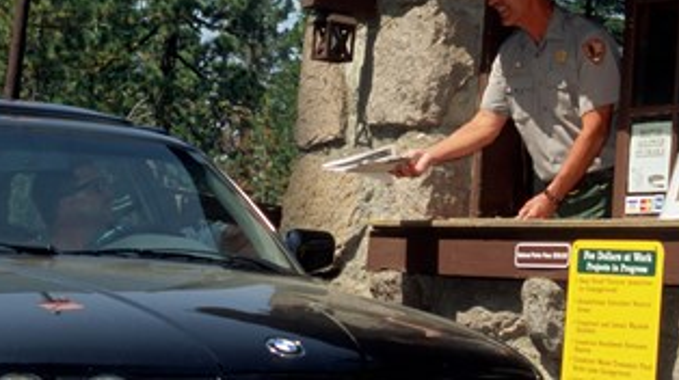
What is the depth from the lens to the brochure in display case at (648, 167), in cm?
725.0
